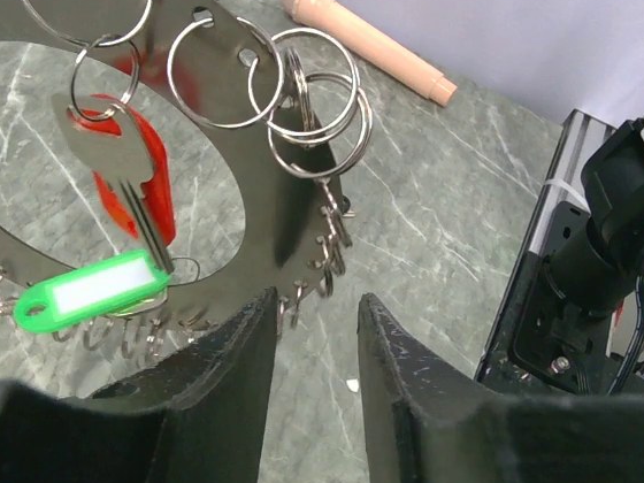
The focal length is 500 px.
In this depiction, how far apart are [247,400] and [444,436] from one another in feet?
0.204

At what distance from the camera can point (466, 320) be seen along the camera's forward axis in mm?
380

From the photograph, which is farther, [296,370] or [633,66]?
[633,66]

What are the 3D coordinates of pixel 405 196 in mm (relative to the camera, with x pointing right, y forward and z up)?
(76, 449, 41)

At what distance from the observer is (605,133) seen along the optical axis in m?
0.587

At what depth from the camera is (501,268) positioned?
0.421 m

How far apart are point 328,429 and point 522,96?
504 mm

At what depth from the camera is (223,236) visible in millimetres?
380

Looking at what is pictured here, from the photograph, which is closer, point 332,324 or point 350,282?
point 332,324

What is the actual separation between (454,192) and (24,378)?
0.368 m

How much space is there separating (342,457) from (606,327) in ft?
0.801

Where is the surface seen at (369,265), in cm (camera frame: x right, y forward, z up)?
(3.8, 39.3, -1.9)

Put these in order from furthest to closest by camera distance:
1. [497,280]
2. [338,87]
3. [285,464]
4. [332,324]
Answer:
[338,87] > [497,280] > [332,324] > [285,464]

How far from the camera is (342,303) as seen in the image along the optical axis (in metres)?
0.366

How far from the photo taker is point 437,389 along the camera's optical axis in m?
0.077

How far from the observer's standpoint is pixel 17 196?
365 millimetres

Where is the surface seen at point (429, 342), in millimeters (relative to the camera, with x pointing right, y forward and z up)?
(79, 362, -74)

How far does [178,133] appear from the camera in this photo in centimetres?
43.7

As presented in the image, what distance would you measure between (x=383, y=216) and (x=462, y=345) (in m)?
0.128

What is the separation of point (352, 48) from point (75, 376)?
44.1cm

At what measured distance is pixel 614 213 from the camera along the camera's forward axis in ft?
1.047

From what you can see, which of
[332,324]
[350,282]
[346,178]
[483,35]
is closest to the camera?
[332,324]

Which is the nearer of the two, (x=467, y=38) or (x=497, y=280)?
(x=497, y=280)
